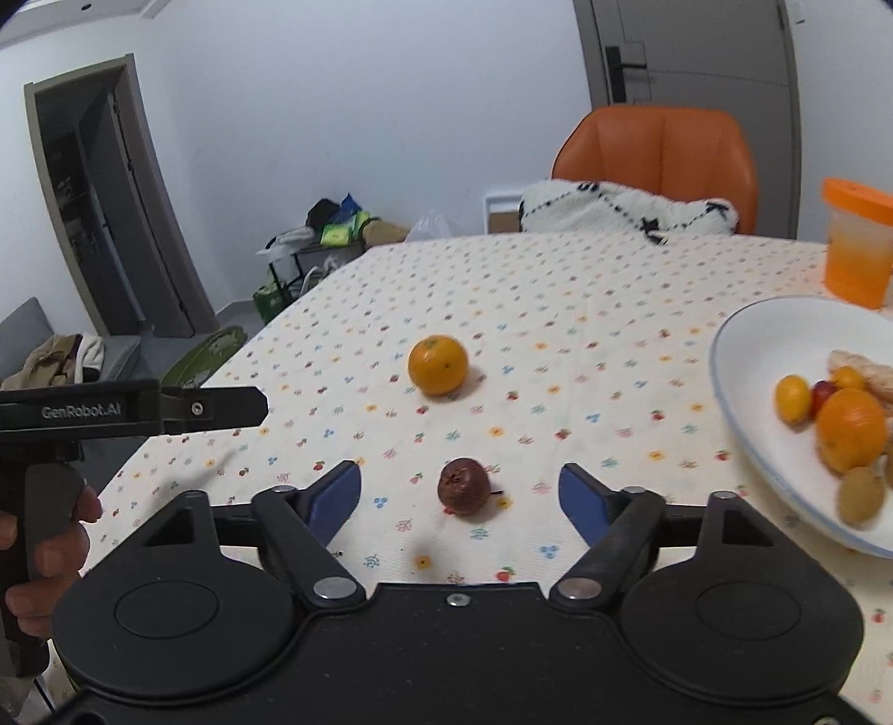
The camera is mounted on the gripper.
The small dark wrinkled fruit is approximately 24mm in width.
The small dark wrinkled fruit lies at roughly 180mm from the camera.
